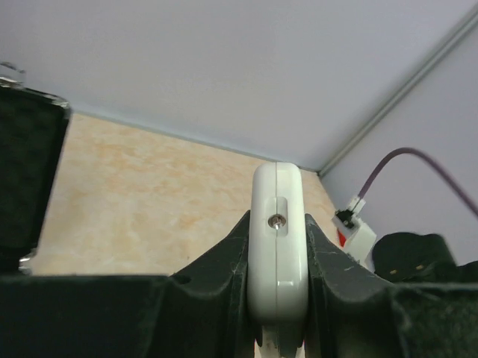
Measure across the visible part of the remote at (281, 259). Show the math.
Physical span ≈ 1.7 cm
Opposite edges: (248, 259), (307, 259)
Apparent span = 307 − 248 = 59 px
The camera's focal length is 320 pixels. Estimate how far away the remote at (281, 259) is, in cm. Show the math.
Depth = focal length × physical span / apparent span = 320 × 1.7 / 59 = 9.2 cm
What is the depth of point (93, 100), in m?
0.68
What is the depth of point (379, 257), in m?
0.30
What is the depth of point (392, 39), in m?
0.85
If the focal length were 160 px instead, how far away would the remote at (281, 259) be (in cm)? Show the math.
Depth = focal length × physical span / apparent span = 160 × 1.7 / 59 = 4.6 cm
